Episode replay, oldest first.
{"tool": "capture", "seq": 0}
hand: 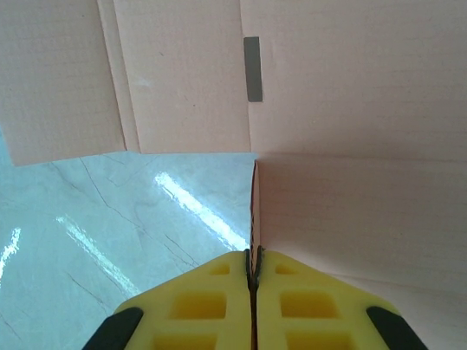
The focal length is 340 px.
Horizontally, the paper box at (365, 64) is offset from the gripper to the right.
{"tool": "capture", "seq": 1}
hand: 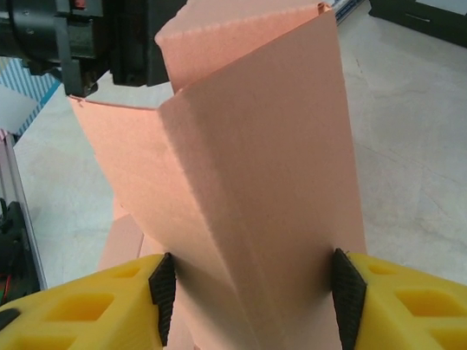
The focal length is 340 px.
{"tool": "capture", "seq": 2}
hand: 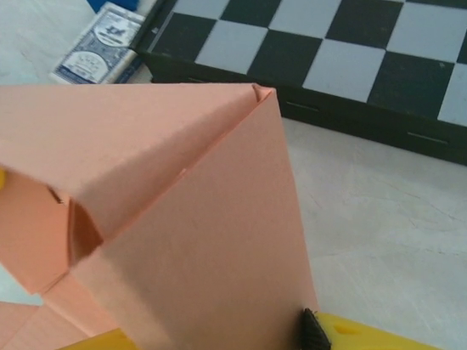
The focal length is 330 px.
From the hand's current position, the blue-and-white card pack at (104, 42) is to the left.
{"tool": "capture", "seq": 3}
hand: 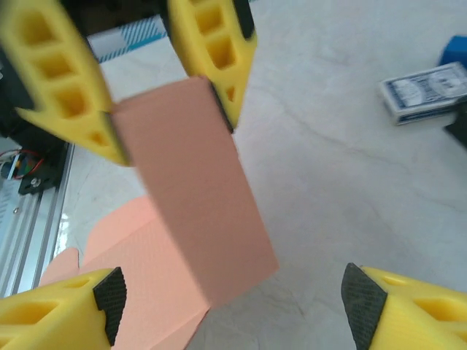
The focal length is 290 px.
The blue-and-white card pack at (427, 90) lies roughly 358 mm from the fingertips.
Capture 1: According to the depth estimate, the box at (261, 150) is 70 mm from the camera.
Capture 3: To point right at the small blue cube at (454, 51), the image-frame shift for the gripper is up.
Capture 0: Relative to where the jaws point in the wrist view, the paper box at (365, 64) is 50 mm up.
